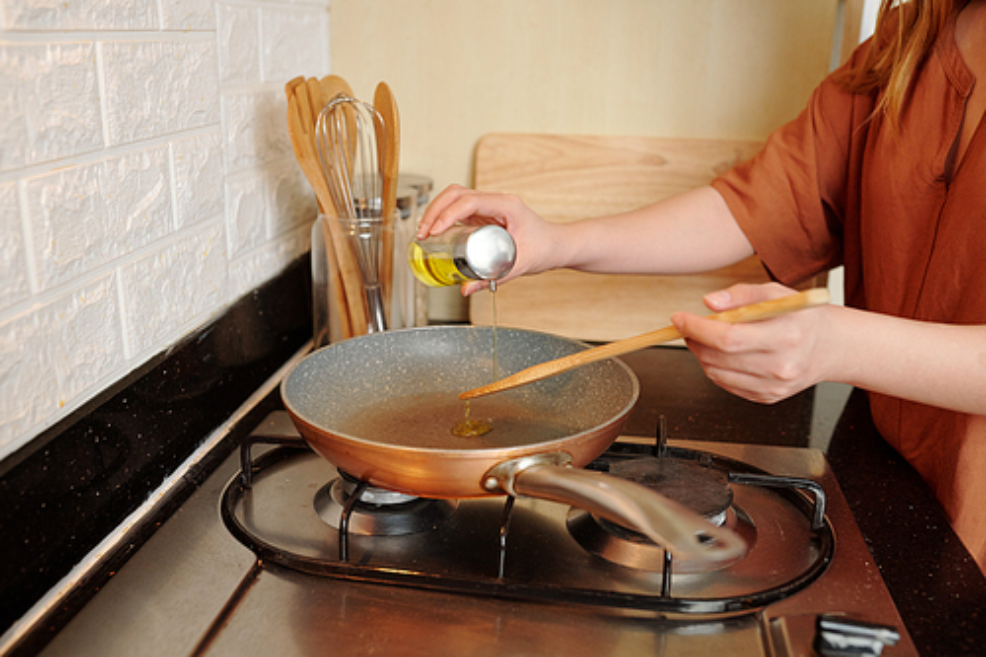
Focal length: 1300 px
If you stretched a string from the wooden utensil near (649,340) straight to the metal stove trivet near (499,571), how long would it be? No need to be exact. -> 20 centimeters
How long is the metal stove trivet please? No need to be exact. -> 45 centimeters
How long would the wooden utensil near (649,340) be if I held it up to a ruler? No need to be exact. -> 26 centimeters
How far back from the lens is the copper frying pan? No need to be exact. -> 106 centimeters
